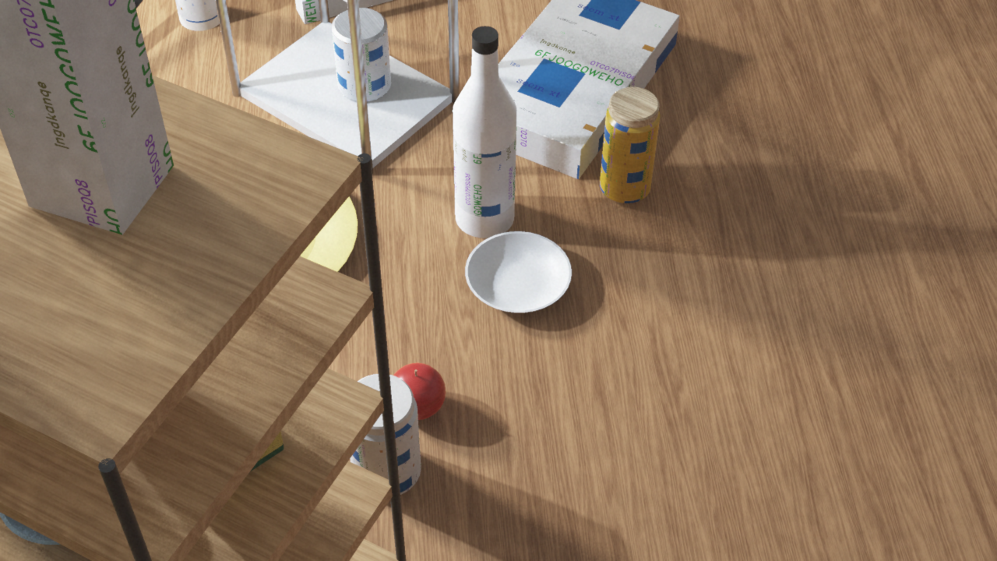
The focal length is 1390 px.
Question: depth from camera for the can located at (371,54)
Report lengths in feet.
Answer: 6.0ft

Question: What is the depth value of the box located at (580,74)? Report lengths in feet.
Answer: 6.2ft

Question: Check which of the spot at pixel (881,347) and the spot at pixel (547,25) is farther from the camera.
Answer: The spot at pixel (547,25)

